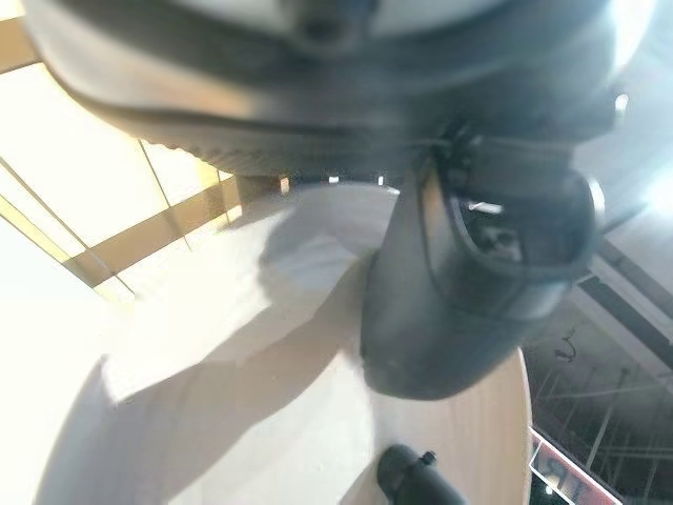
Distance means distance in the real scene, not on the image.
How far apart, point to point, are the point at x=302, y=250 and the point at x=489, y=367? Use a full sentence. A straight line from the point at x=302, y=250 to the point at x=489, y=367 would be 6.4cm long.
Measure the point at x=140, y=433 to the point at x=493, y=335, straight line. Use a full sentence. Measured point to point, the point at x=140, y=433 and the point at x=493, y=335 are 9.7cm apart.
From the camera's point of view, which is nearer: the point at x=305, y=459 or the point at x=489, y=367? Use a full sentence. Between the point at x=305, y=459 and the point at x=489, y=367, the one closer to the camera is the point at x=489, y=367.
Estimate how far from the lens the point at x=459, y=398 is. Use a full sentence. The distance between the lens and the point at x=459, y=398 is 13.9cm.
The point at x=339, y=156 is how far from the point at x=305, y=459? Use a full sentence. The point at x=339, y=156 lies at a distance from the point at x=305, y=459 of about 10.0cm.
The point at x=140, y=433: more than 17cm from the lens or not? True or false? False
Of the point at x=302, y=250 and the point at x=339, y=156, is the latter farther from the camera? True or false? False
